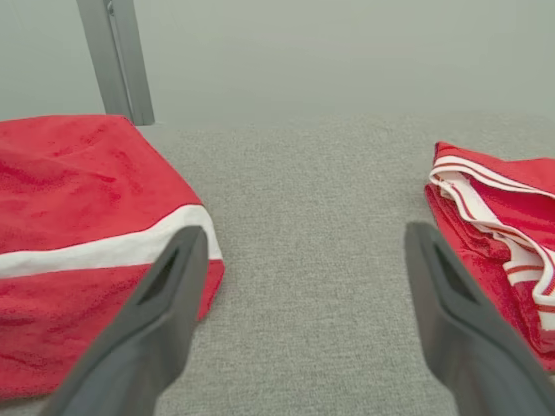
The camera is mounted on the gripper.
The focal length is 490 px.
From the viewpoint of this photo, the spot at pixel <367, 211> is 34.8 cm away.
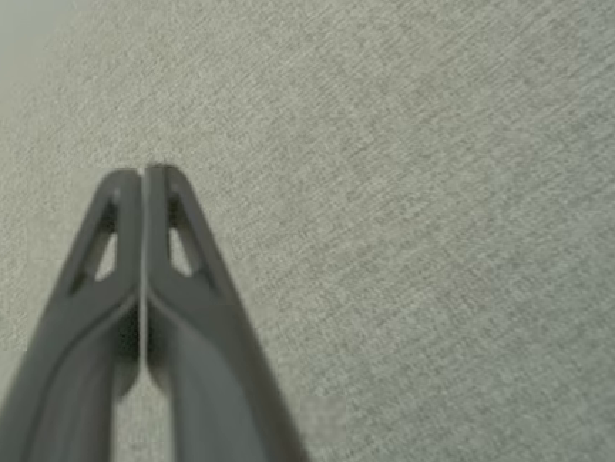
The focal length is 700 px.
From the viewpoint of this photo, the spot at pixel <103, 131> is 30.7 cm away.
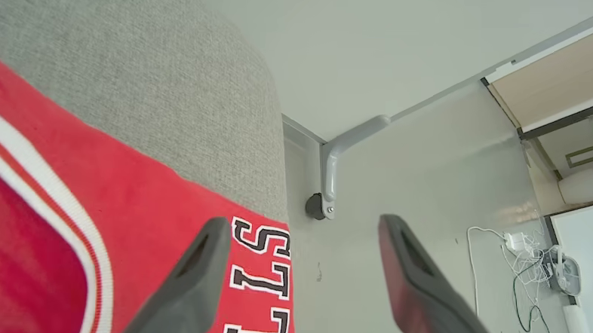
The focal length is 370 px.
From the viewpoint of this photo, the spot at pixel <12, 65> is 17.1 cm away.
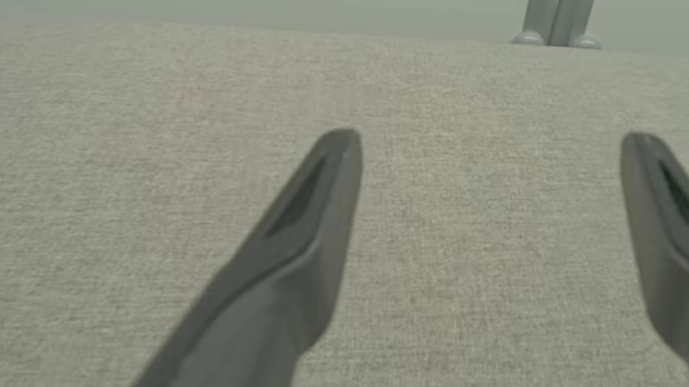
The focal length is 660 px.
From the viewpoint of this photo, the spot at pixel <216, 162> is 28.3 cm away.
